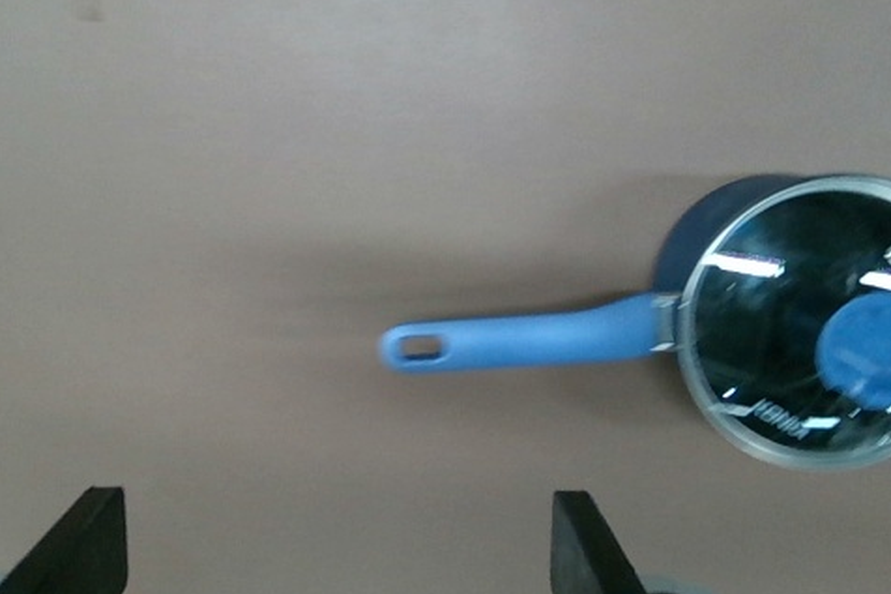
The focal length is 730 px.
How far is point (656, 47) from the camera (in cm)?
47.5
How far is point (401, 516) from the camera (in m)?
0.534
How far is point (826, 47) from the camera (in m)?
0.468
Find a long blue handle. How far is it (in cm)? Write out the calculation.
Pixel: (616, 332)
Edges: (382, 358), (656, 324)
Size in pixels = sqrt((656 - 382)**2 + (358 - 324)**2) = 276 px
Physical size ~ 16.3 cm
Depth = focal length * physical size / size in pixels = 730 * 16.3 / 276 = 43.1 cm
